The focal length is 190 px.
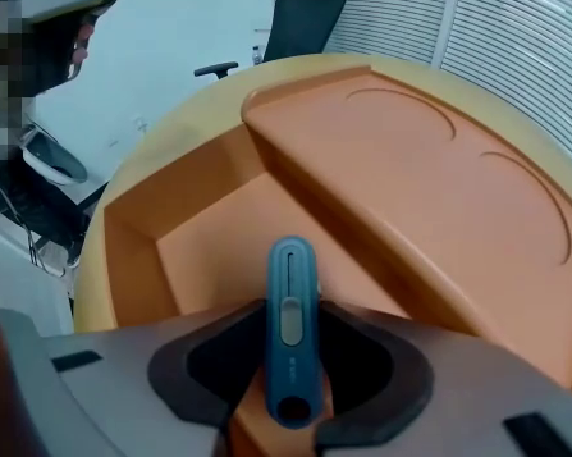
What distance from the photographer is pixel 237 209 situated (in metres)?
0.16

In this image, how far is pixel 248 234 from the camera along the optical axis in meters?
0.15

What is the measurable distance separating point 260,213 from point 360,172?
89mm

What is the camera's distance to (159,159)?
0.713 ft

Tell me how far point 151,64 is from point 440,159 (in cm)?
169.3

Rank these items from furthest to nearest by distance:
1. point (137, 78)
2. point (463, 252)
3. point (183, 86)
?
1. point (183, 86)
2. point (137, 78)
3. point (463, 252)

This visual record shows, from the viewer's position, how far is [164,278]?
135mm

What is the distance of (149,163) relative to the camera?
0.710 feet

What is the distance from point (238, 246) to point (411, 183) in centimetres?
11.9

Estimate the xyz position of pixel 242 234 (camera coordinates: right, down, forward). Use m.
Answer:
(-0.033, 0.005, 0.146)

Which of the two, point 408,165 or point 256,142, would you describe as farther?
point 256,142

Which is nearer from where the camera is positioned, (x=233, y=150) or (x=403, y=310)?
(x=403, y=310)

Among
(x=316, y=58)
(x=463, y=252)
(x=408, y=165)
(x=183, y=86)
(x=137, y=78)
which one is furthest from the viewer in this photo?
(x=183, y=86)

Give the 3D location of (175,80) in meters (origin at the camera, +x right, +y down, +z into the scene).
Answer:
(-0.836, -1.070, 1.087)

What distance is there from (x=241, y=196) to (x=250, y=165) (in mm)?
28

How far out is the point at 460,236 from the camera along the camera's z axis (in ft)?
0.21

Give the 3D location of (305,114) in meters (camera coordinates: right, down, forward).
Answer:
(0.012, -0.075, 0.114)

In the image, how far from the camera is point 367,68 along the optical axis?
14.1 cm

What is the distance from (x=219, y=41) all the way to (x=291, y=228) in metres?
1.71

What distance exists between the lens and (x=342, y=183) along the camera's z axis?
0.08m

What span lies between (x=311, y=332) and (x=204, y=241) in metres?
0.10

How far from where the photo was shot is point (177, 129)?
25.2 cm
